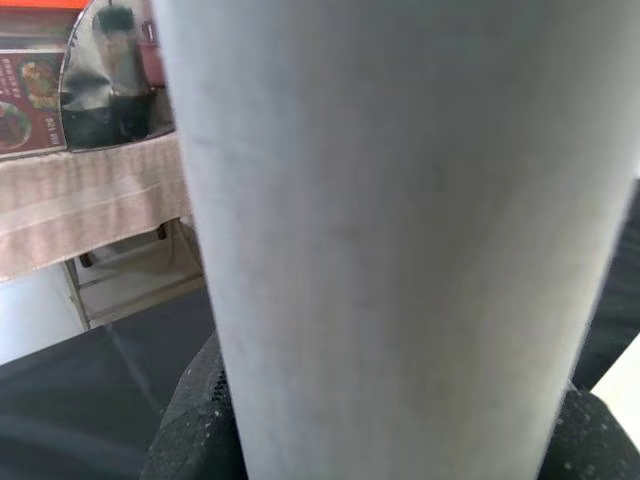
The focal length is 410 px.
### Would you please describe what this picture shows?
A large, smooth grey surface fills the middle of the view up close, with dark gripper parts at the bottom and a cloth-covered table on the left.

### What's the distance from my viewpoint to the leg near [399, 240]?
5 centimetres

### What's the depth to the spot at [436, 82]?
4 centimetres

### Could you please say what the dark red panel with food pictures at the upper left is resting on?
The panel is on the cloth-covered table.

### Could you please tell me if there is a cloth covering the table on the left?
Yes, there is.

### Please tell me the depth of the spot at [35, 181] as seen from the camera.
66 centimetres

